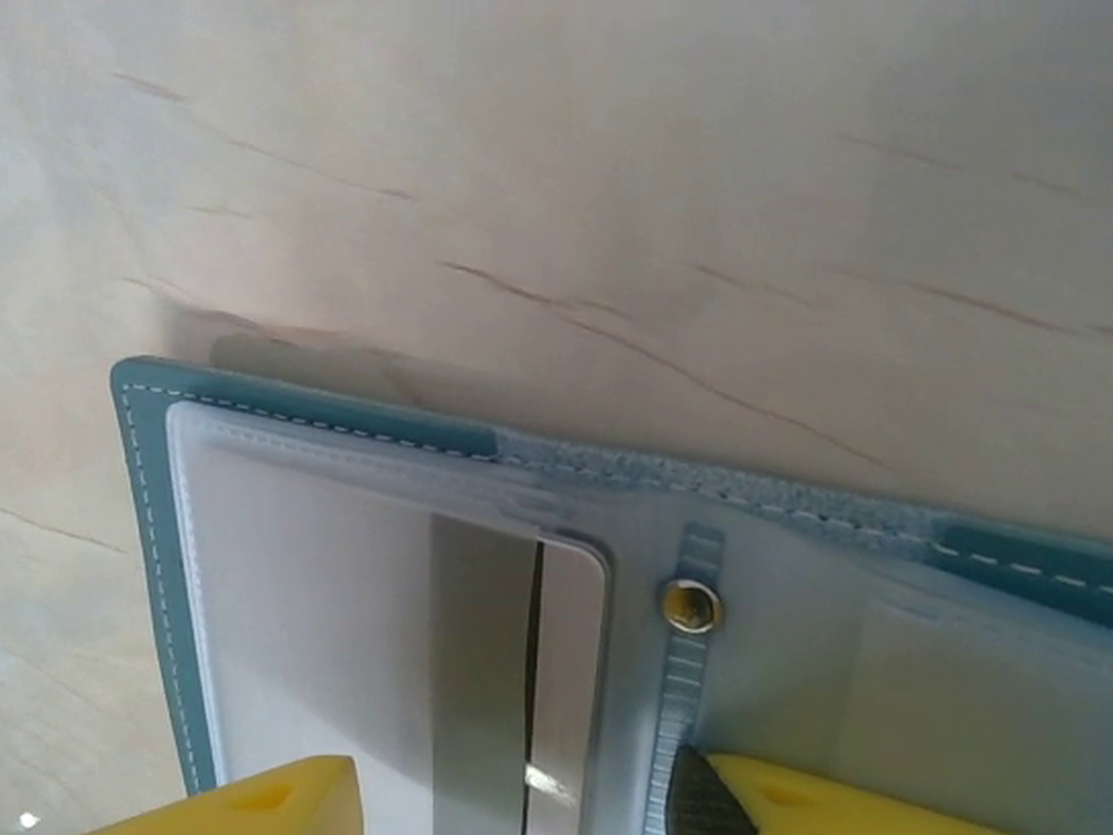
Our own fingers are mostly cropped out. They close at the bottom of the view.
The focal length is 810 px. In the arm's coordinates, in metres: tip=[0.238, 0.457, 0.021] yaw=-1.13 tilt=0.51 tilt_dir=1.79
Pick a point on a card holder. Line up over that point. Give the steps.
Card holder: at (278, 552)
Where the gripper would land: (539, 777)
Offset right in the picture ≈ -0.037 m
Offset up in the picture ≈ 0.022 m
Picture right, in the arm's axes = (cos(yaw), sin(yaw)) = (cos(-1.13), sin(-1.13)) = (0.427, -0.904)
Picture up, in the arm's axes = (-sin(yaw), cos(yaw)) = (0.904, 0.427)
Move = offset right * picture right + offset up * picture up = -0.037 * (0.427, -0.904) + 0.022 * (0.904, 0.427) = (0.004, 0.043) m
Goal = tip + move = (0.238, 0.457) + (0.004, 0.043) = (0.242, 0.500) m
Distance to move = sqrt(0.004^2 + 0.043^2) = 0.043 m
Lined up before moving (within 0.02 m)? 0.043 >= 0.02, so no
